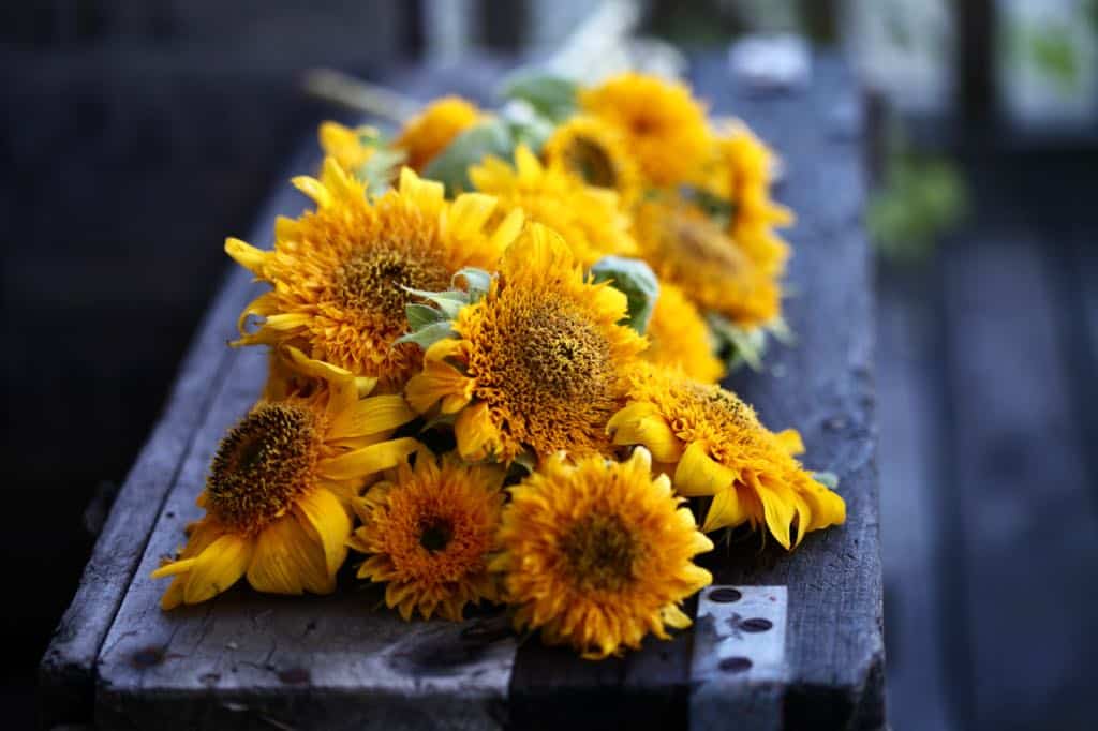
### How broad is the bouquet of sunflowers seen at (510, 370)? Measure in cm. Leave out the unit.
35.9

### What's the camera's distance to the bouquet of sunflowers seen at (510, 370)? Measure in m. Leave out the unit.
0.938

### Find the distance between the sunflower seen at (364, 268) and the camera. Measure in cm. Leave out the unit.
98.0

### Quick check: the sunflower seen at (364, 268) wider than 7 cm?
Yes.

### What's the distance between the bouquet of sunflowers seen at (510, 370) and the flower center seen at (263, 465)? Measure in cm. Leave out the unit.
12.4

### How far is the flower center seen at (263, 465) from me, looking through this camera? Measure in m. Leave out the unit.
0.933

